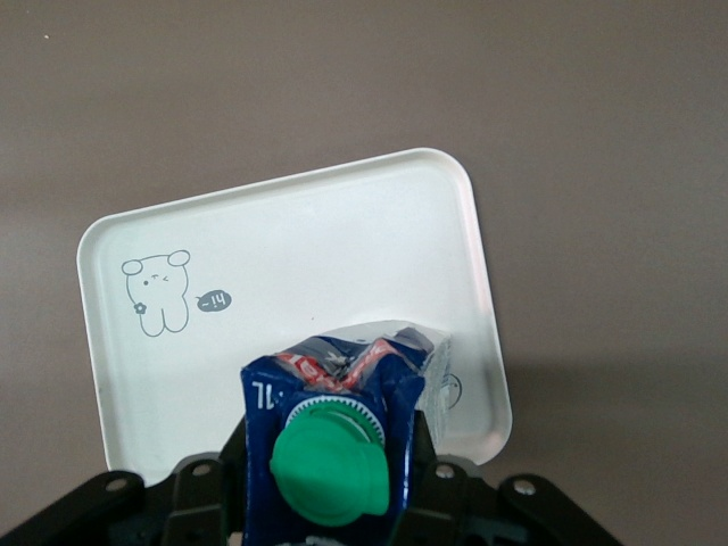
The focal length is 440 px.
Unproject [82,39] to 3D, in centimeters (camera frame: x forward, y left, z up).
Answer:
(36.8, 24.0, 19.9)

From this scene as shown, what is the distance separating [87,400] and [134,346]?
0.213 ft

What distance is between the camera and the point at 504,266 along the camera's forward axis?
0.31 meters

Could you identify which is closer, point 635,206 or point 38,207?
point 635,206

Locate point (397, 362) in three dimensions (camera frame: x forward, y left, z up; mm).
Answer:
(131, -9, -26)

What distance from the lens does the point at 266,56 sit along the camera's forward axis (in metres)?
0.34

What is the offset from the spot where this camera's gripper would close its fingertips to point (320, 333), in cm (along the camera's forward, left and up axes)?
(16.4, 2.4, 1.6)

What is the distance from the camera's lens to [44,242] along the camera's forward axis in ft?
1.22

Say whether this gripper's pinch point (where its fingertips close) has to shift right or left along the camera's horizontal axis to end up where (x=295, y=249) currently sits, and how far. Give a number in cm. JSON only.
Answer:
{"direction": "left", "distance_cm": 4.3}

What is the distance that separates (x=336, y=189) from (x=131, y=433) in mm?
256

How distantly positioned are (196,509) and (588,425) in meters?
0.28

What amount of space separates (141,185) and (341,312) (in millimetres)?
195

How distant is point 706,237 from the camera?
0.938 ft

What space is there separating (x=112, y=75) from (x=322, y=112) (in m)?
0.19

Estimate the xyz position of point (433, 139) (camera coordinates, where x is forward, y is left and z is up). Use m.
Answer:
(0.318, -0.049, 0.098)

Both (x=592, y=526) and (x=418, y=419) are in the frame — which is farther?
(x=418, y=419)

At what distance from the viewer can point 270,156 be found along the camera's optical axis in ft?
1.11

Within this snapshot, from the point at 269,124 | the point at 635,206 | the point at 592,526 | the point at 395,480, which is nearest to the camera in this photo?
the point at 592,526

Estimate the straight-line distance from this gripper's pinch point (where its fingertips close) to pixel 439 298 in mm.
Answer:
167

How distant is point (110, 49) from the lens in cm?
36.4

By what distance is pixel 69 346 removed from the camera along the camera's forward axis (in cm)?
36.5

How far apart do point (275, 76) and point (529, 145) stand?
0.20m

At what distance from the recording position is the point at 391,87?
323 millimetres

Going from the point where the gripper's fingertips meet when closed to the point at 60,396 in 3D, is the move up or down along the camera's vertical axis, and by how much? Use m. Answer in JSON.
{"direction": "down", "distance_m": 0.042}

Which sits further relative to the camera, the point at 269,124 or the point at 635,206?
the point at 269,124

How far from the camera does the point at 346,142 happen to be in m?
0.33

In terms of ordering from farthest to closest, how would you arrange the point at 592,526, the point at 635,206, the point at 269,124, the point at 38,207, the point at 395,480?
the point at 38,207 → the point at 269,124 → the point at 635,206 → the point at 395,480 → the point at 592,526
